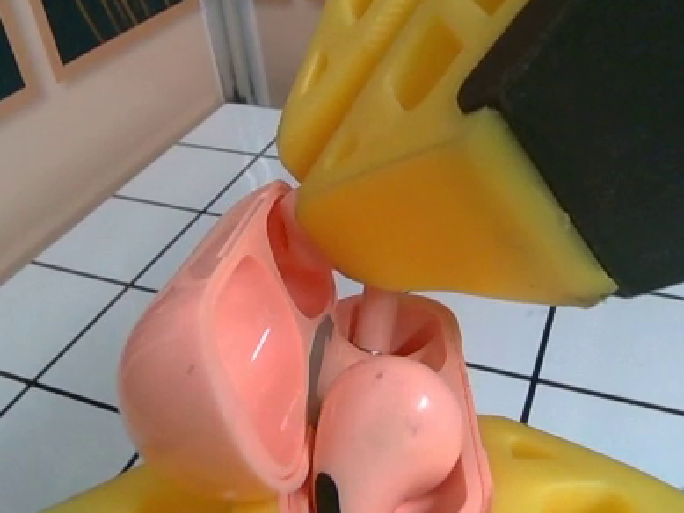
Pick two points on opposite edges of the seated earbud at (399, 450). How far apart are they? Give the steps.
Real span: about 1.4 cm
Endpoints: (315, 434), (456, 462)
Span in pixels = sqrt((456 - 315)^2 + (462 - 434)^2) = 144 px
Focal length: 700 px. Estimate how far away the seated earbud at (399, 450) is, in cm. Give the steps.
Depth = focal length * real span / span in pixels = 700 * 1.4 / 144 = 6.8 cm
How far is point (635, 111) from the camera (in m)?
0.06
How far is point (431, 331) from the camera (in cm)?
9.3
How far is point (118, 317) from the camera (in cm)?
48.9
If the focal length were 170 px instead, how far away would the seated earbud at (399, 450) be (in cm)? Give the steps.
Depth = focal length * real span / span in pixels = 170 * 1.4 / 144 = 1.7 cm
